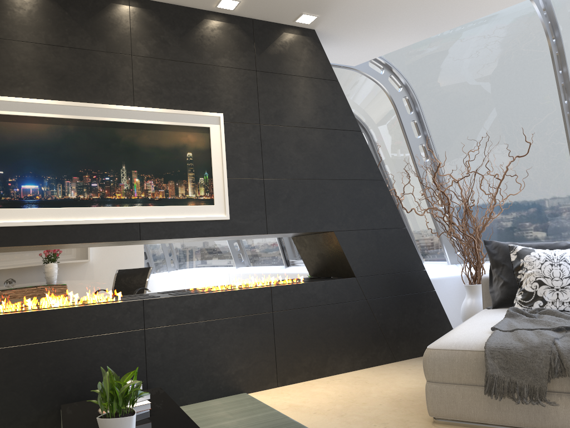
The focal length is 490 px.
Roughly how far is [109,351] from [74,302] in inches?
16.4

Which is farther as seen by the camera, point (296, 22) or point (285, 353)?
point (296, 22)

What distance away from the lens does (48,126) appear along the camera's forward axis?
3168mm

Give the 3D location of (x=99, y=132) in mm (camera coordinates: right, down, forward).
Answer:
(-1243, -548, 3315)

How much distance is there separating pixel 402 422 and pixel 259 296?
139cm

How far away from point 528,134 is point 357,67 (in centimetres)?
198

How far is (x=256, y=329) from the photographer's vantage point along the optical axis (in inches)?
146

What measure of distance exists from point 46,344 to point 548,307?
132 inches

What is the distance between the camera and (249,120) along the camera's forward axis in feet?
12.7

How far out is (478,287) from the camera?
15.7ft

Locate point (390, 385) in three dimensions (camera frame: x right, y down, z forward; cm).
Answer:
(76, 124, 356)

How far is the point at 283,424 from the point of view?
2867mm

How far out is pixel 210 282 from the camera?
3767 mm

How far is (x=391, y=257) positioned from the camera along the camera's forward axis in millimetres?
4379

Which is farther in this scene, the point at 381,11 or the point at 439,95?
the point at 439,95

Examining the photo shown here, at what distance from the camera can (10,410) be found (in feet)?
9.56

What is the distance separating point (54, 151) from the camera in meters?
3.17

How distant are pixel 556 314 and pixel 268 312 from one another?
194 cm

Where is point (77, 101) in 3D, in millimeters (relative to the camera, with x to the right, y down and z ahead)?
(-1376, -744, 3275)

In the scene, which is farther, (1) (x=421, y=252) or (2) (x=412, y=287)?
(1) (x=421, y=252)

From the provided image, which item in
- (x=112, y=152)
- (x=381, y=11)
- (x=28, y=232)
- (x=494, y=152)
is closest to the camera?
(x=28, y=232)

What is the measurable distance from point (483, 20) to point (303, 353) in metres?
3.69

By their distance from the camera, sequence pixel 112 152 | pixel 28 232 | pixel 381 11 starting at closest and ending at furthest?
pixel 28 232 < pixel 112 152 < pixel 381 11
